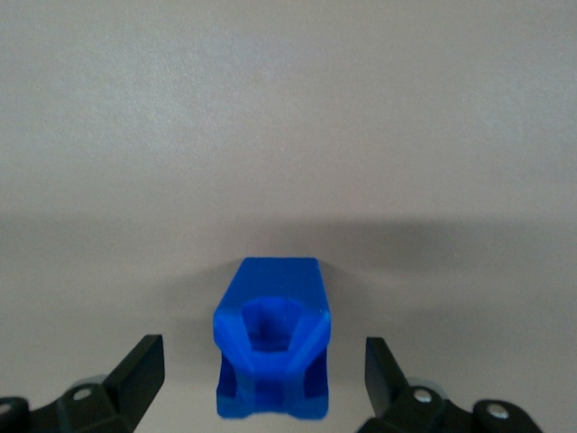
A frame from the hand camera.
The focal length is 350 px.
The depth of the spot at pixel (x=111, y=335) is 0.223 metres.
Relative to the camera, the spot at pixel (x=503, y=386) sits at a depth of 0.226 metres.
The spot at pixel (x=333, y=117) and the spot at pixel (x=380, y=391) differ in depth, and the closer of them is the spot at pixel (x=380, y=391).
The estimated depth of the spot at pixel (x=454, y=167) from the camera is 0.206 metres.
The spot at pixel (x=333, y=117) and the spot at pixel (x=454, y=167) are 0.078 metres apart.
